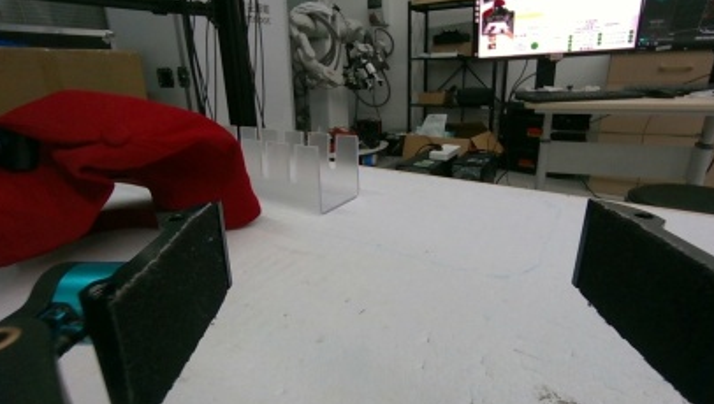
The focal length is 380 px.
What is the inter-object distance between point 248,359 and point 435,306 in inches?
4.24

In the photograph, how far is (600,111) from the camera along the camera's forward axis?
1265 millimetres

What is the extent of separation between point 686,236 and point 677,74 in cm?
227.7

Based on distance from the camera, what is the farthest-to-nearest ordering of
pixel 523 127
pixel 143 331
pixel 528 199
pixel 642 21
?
pixel 523 127
pixel 642 21
pixel 528 199
pixel 143 331

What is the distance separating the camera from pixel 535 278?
25.1 cm

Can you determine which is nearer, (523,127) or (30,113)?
(30,113)

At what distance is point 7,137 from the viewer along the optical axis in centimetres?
25.0

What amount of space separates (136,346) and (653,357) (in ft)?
0.303

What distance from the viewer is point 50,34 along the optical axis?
1932 mm

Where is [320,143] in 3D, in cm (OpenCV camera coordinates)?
(-4.0, -6.5, 42.3)

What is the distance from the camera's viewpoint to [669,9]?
1.406 metres

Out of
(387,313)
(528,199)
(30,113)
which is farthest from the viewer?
(528,199)

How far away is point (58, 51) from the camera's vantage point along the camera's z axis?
1.608 metres

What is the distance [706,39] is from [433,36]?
6.888 feet

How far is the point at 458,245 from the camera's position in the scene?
0.986 feet

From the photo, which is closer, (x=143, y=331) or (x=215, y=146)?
(x=143, y=331)

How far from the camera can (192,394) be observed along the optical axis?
17.1cm

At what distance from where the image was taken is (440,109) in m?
3.386

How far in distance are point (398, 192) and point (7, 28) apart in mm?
2337

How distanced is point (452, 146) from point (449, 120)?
1.545m

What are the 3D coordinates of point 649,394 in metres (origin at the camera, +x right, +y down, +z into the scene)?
(0.125, 0.082, 0.161)

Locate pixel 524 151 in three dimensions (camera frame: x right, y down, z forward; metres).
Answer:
(1.249, -0.374, 2.826)

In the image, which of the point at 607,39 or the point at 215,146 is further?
the point at 607,39
